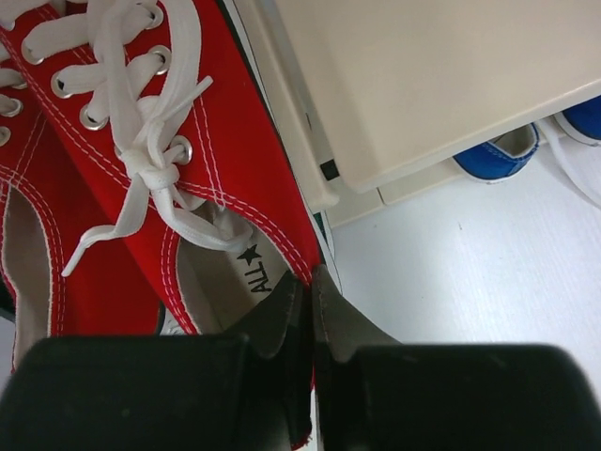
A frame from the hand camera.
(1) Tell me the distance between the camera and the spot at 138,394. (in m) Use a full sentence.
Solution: The image puts the spot at 138,394 at a depth of 0.031 m.
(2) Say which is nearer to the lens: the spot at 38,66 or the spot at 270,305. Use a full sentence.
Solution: For the spot at 38,66 versus the spot at 270,305, closer to the camera is the spot at 270,305.
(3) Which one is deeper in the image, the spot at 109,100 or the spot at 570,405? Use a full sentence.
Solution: From the camera's viewpoint, the farther of the spot at 570,405 and the spot at 109,100 is the spot at 109,100.
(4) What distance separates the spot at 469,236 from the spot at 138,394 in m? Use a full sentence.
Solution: The direct distance between the spot at 469,236 and the spot at 138,394 works out to 0.384 m.
